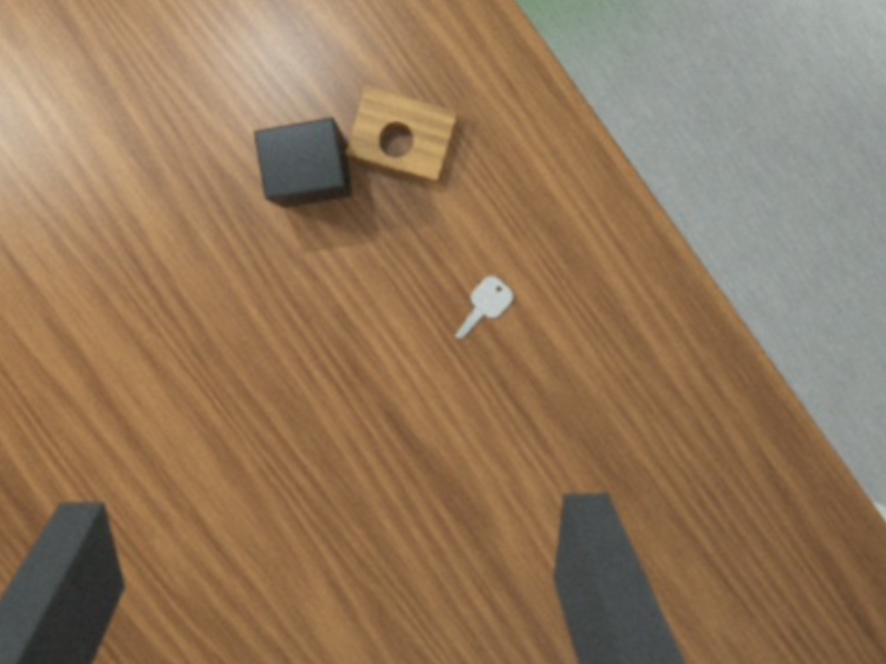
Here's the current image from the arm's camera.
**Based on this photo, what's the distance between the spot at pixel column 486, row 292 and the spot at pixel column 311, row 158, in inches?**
5.9

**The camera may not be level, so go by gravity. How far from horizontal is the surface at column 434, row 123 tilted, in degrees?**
0

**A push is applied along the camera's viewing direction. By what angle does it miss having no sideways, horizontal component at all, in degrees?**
5

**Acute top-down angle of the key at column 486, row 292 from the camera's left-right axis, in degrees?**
48

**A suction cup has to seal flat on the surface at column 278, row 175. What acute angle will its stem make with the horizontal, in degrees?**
90

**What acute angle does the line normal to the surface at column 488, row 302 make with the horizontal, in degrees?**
89

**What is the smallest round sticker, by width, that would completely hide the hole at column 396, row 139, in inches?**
0.9

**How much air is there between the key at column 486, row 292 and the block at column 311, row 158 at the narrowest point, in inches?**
4.2

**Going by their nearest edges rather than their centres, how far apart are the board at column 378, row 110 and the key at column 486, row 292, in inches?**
2.9

